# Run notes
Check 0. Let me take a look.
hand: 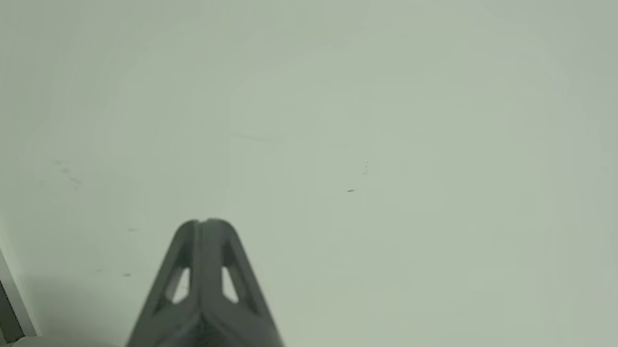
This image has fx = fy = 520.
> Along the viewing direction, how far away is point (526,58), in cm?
approx. 64.8 cm
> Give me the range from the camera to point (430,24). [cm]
approx. 63.5 cm
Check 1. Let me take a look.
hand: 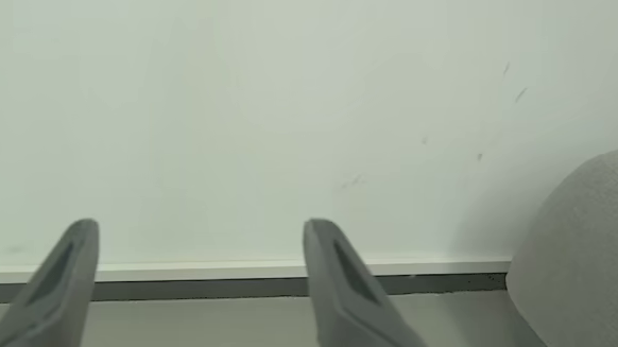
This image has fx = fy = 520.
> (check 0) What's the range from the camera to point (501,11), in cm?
approx. 62.6 cm
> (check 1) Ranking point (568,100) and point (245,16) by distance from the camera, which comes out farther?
point (568,100)
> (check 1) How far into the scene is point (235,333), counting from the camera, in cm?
approx. 72.2 cm
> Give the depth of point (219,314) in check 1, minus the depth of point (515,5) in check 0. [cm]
12.9 cm
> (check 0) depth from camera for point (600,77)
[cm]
approx. 65.7 cm
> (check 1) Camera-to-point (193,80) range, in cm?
approx. 69.5 cm
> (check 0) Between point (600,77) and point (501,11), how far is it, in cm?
approx. 13.9 cm
